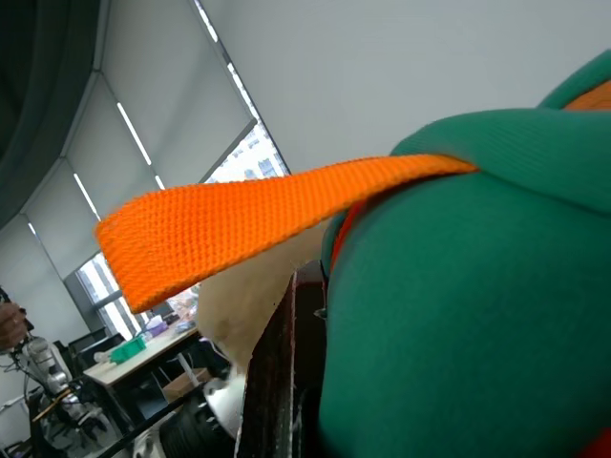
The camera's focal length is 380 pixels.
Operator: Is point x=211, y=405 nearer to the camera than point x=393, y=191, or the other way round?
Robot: Point x=393, y=191.
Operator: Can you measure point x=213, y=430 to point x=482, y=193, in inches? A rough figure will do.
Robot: 11 inches.
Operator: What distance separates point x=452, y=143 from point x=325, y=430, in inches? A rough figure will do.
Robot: 2 inches.
